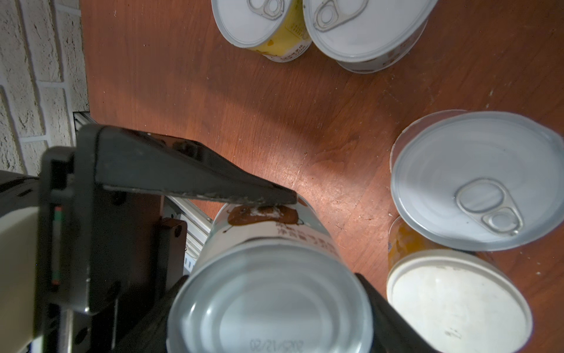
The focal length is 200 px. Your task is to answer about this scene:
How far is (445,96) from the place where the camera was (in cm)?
15.1

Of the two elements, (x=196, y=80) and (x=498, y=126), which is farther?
(x=196, y=80)

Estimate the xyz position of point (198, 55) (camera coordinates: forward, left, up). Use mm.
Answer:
(261, 95, 144)

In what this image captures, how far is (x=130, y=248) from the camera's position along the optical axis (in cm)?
9.5

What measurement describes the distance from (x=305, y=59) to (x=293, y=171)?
4.31 inches

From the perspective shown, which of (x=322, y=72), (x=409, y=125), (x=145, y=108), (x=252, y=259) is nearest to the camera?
(x=252, y=259)

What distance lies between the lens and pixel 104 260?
81 millimetres

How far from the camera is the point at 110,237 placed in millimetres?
82

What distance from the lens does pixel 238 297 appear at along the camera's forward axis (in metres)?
0.066

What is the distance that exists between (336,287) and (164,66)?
1.144 feet

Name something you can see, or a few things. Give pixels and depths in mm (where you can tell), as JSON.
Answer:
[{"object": "grey can", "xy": [366, 27], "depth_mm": 117}, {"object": "ring-pull can", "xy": [476, 180]}, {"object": "yellow can", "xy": [259, 21], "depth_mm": 148}, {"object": "orange can", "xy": [457, 305], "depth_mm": 115}, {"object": "short white-labelled can", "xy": [268, 299], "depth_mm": 67}]

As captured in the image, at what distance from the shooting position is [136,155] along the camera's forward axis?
73mm

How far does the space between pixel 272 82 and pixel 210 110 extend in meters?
0.102

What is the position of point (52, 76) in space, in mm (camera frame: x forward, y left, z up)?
(443, 489, 201)

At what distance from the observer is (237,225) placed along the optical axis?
7.7 cm

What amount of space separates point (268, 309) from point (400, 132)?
0.562ft

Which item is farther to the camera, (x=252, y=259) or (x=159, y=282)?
(x=159, y=282)

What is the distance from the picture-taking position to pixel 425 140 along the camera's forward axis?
11.5 cm
